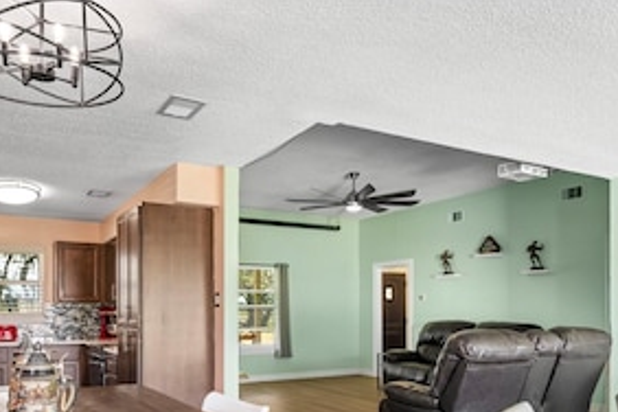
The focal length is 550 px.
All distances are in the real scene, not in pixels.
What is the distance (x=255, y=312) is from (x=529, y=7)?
7.35 metres

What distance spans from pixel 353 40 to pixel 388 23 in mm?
203

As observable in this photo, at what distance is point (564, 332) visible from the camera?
4.38m

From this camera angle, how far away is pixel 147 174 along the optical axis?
5131 millimetres

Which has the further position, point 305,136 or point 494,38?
point 305,136

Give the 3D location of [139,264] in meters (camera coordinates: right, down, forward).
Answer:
(-1.46, 0.53, 4.72)

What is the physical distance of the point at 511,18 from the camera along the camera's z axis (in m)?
2.41

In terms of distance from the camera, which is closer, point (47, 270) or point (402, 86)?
point (402, 86)

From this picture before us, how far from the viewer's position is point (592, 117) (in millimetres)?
3583

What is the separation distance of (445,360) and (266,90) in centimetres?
219

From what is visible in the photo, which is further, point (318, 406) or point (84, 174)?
point (318, 406)

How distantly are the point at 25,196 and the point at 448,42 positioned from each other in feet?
12.1

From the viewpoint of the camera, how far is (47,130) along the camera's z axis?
3916 mm

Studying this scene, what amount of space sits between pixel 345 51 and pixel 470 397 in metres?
2.55

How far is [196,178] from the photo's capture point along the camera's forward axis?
492cm

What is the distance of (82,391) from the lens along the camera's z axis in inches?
93.4

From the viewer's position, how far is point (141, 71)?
2985 millimetres

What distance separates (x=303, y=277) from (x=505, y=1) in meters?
7.31

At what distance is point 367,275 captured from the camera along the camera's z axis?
381 inches

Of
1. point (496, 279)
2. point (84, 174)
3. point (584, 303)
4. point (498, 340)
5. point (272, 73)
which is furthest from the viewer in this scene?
point (496, 279)

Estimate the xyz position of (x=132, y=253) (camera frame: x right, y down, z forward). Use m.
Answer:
(-1.63, 0.47, 5.07)

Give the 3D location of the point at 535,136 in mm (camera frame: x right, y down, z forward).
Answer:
(1589, -440, 4004)

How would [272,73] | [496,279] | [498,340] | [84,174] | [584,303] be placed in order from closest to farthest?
[272,73] → [498,340] → [84,174] → [584,303] → [496,279]
